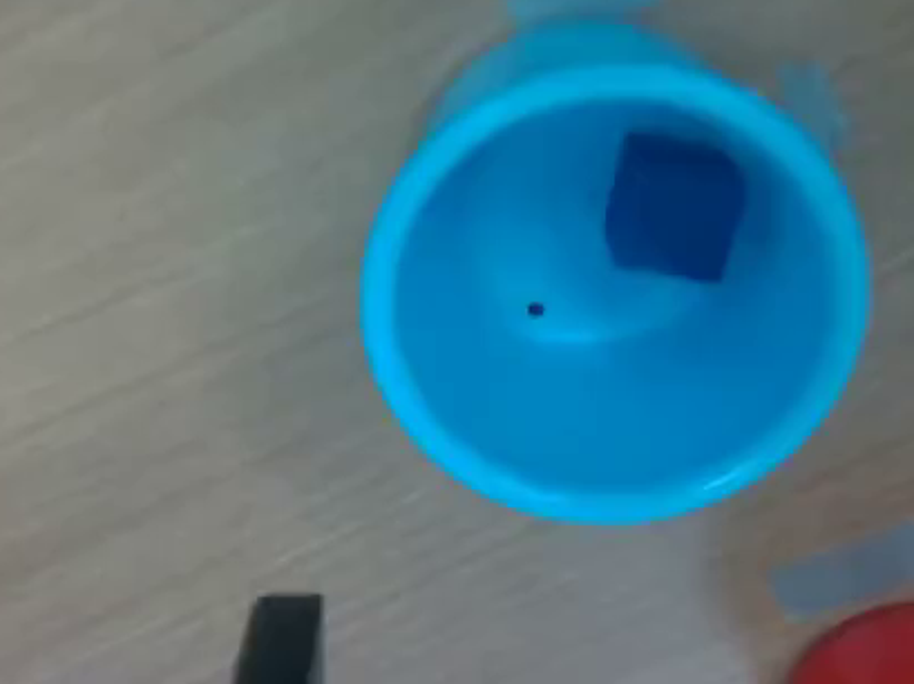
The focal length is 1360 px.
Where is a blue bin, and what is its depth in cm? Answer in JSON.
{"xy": [582, 383], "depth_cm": 33.4}
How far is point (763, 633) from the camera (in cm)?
38.5
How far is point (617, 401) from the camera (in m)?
0.324
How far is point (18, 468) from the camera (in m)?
0.373
